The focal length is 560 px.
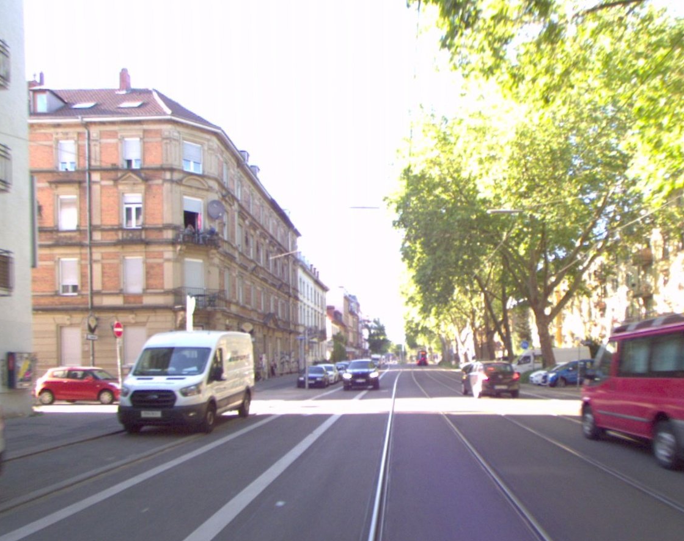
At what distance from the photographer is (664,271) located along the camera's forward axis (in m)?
42.9

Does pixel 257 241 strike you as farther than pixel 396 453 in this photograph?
Yes

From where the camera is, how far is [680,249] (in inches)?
1603

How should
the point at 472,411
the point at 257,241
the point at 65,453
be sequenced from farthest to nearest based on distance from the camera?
the point at 257,241
the point at 472,411
the point at 65,453

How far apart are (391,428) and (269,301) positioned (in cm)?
3515

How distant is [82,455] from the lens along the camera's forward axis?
1066 cm

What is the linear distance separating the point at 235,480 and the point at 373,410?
10213 millimetres

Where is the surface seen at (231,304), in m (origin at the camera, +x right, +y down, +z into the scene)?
(-6.86, 2.33, 36.30)

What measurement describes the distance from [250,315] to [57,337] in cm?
1245

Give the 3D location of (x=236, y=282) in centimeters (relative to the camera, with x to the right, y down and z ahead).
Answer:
(-674, 103, 3802)

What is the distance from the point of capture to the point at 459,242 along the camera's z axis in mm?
34500

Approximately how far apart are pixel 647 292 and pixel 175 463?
45.0 m

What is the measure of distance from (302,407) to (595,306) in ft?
150

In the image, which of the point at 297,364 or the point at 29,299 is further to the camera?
the point at 297,364

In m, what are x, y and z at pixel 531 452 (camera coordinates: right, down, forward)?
(3.34, 3.15, 9.10)

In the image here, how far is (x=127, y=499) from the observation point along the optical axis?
282 inches

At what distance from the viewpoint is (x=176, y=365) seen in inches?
576

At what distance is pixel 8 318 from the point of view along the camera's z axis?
16439 millimetres

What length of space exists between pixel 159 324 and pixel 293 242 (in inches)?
1077

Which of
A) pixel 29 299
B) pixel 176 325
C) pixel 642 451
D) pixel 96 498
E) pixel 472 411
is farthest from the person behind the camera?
pixel 176 325

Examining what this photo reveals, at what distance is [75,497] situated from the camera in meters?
7.48

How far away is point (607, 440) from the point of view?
859 centimetres

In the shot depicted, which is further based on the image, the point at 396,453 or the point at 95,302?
the point at 95,302
